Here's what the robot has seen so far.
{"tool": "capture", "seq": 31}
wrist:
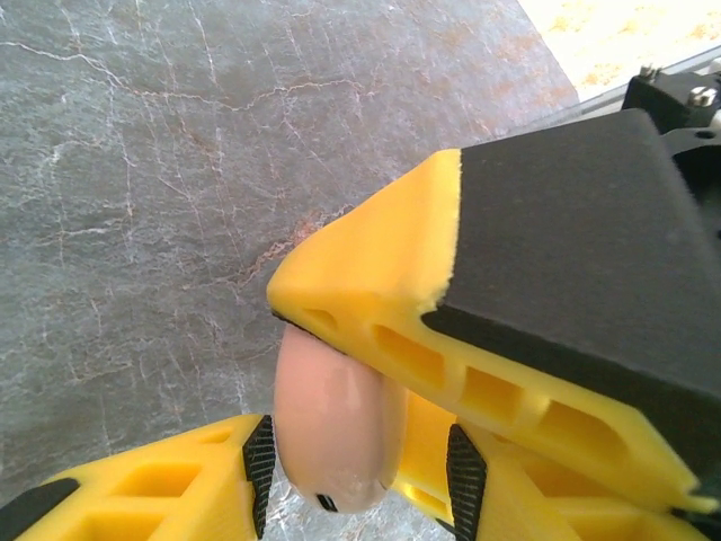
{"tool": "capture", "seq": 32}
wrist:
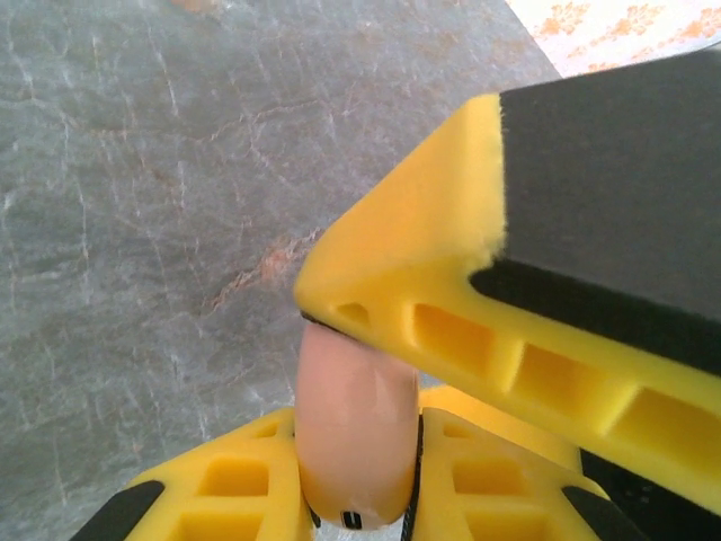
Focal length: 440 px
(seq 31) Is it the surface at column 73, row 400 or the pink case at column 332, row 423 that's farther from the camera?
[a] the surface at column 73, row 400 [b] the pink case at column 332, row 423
a
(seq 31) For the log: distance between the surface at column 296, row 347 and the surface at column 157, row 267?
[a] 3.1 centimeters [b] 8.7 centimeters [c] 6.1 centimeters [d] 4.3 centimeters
c
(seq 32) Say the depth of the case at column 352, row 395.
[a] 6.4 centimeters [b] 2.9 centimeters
a
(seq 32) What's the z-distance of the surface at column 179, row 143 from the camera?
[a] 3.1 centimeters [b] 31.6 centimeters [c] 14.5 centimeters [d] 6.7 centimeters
c
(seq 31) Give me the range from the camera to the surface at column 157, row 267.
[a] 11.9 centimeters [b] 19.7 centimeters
a
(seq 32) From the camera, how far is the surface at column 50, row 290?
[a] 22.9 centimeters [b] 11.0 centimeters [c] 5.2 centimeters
b
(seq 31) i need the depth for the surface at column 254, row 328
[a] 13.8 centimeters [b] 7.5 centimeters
a
